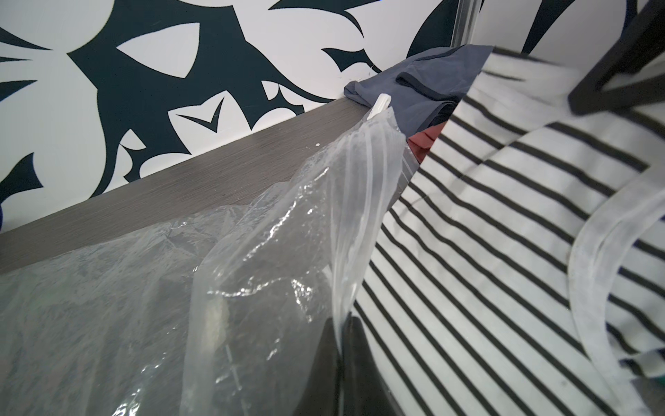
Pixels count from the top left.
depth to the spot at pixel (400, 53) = 54.4 cm
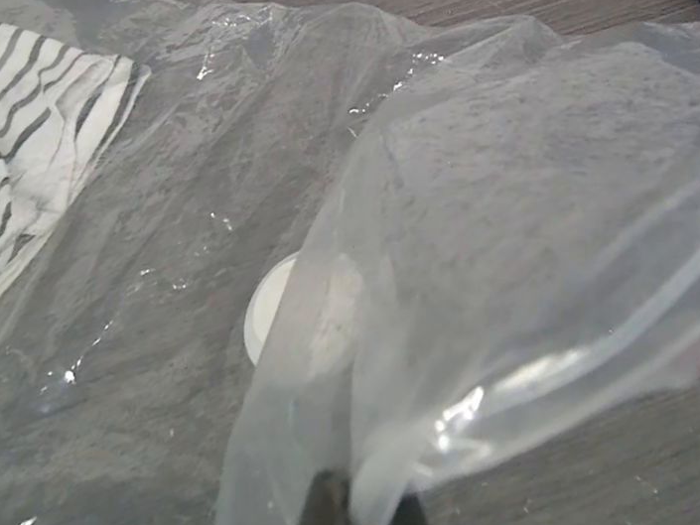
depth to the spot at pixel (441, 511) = 25.5 cm
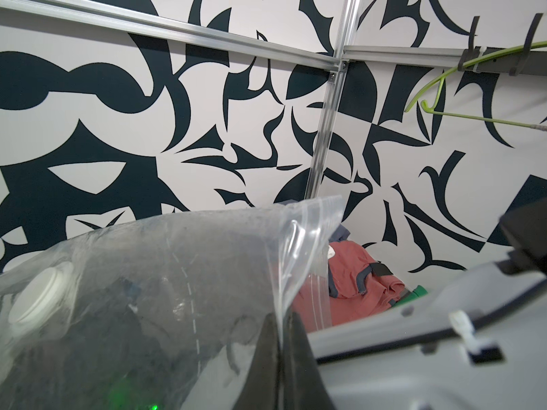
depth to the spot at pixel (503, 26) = 39.6 cm
